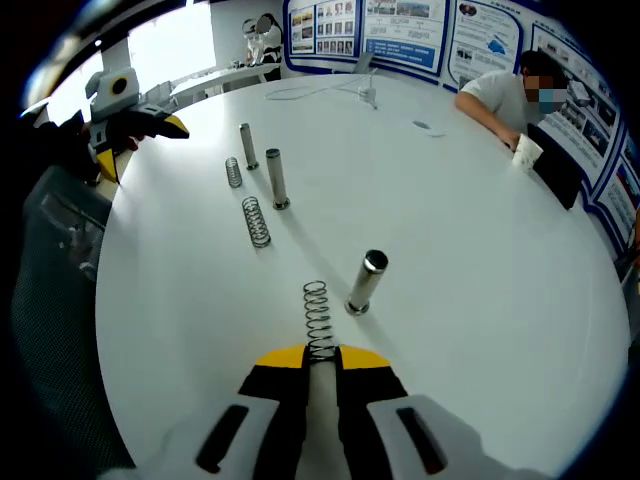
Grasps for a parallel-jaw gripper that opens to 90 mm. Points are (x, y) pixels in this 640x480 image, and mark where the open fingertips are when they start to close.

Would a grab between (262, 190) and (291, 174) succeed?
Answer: Yes

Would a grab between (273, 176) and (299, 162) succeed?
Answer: No

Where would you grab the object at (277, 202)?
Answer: [[252, 184], [302, 179]]

